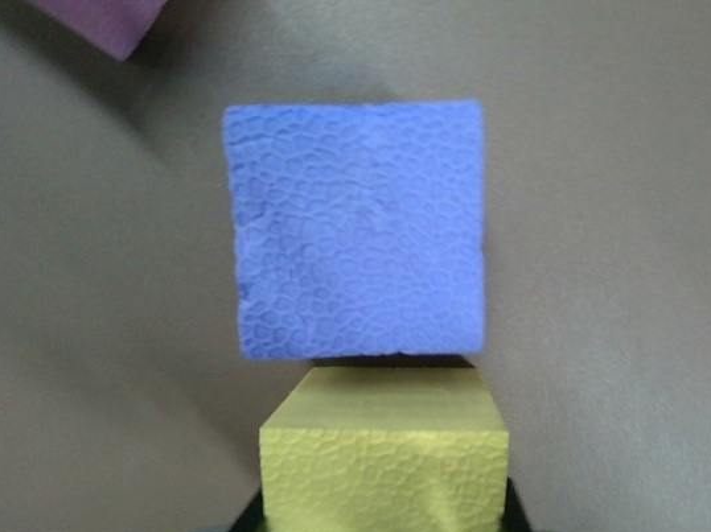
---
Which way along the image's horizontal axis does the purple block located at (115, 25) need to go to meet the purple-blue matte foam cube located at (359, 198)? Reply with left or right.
Right
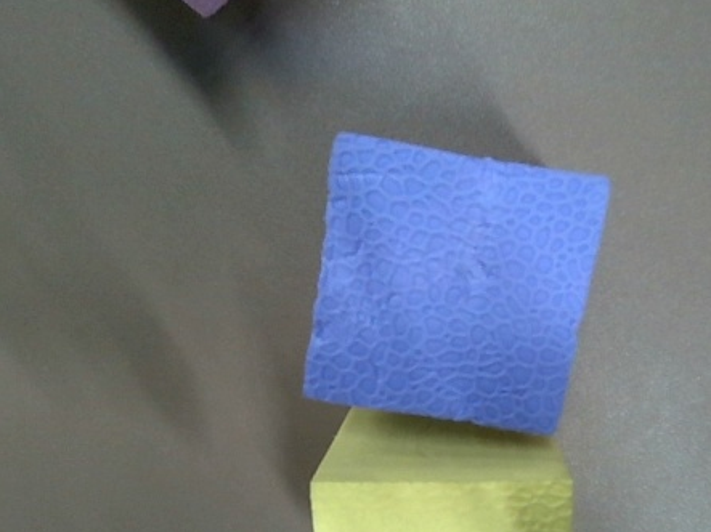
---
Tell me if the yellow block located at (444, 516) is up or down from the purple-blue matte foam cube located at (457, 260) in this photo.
Down
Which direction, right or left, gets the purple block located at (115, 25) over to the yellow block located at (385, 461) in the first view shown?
Right
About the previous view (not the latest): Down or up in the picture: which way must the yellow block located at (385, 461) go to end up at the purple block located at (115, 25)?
Up
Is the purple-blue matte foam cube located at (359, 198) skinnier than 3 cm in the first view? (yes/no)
No
